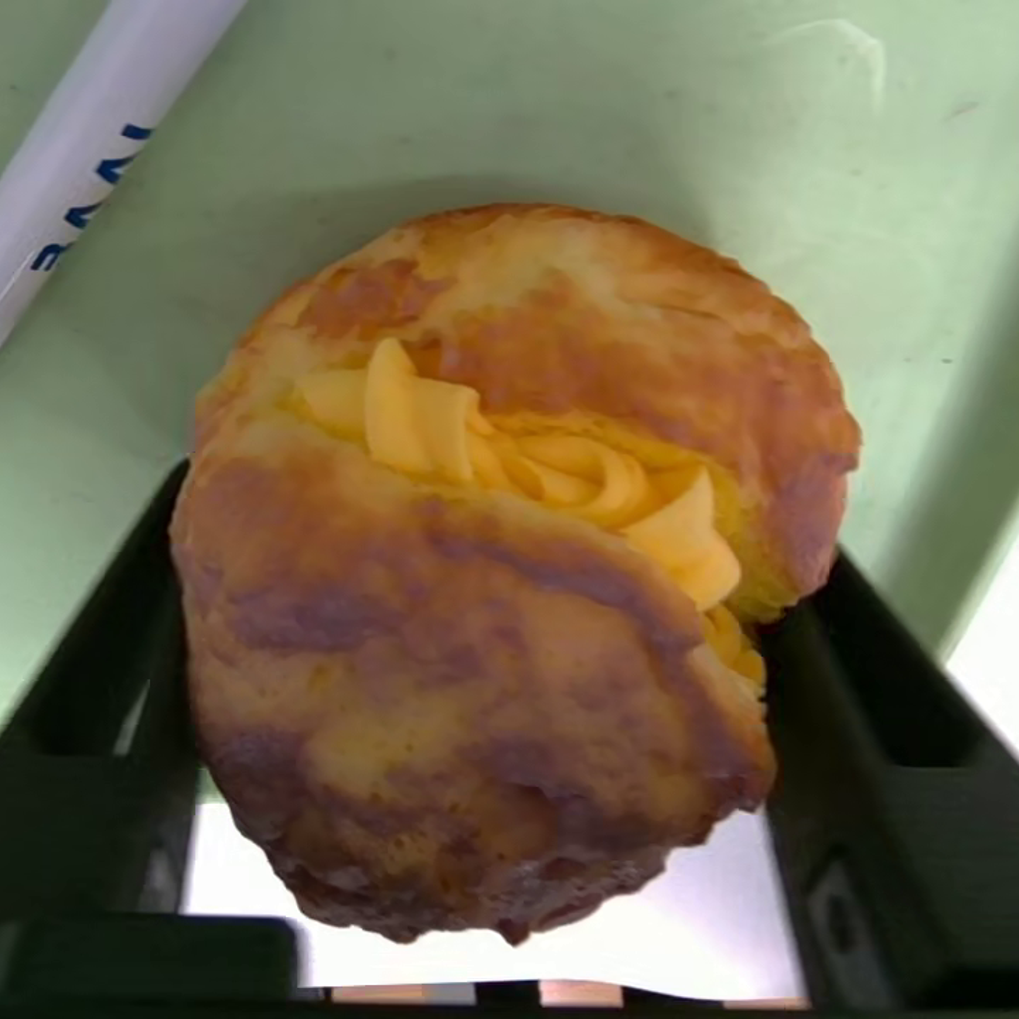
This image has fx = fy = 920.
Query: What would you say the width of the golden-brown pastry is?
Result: 5.7 cm.
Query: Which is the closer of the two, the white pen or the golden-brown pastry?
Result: The golden-brown pastry.
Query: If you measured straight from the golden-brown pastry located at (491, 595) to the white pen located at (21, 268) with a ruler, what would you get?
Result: 6.1 cm.
